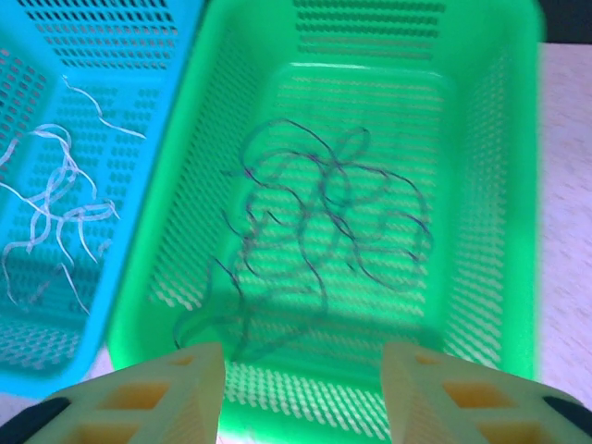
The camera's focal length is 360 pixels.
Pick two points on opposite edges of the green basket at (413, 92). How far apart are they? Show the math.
Actual span ≈ 25.8 cm
Edge pixels: (142, 218), (537, 223)
Span in pixels = √((537 − 142)² + (223 − 218)²) = 395 px
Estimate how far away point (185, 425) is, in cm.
6.6
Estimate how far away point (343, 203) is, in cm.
33.9
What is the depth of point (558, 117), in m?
0.34
